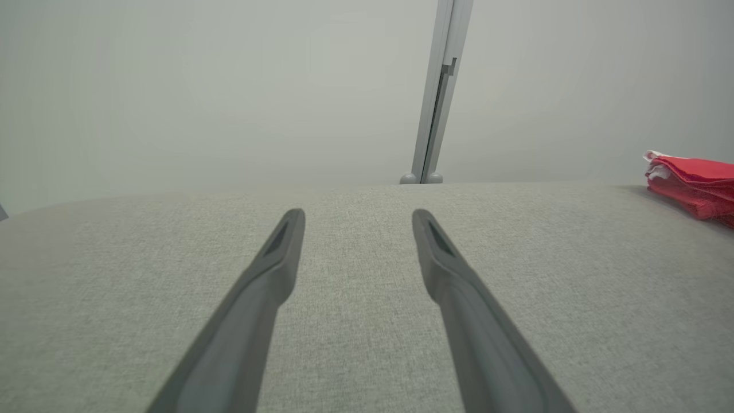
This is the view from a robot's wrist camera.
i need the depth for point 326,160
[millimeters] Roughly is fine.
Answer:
660 millimetres.
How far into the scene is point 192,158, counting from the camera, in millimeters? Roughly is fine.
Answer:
612 millimetres.
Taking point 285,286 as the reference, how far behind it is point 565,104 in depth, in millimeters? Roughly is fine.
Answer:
598 millimetres.
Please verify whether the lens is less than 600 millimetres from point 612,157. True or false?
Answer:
False.
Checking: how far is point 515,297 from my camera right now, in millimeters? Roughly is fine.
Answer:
214 millimetres.
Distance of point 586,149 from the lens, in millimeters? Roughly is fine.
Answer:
754 millimetres.
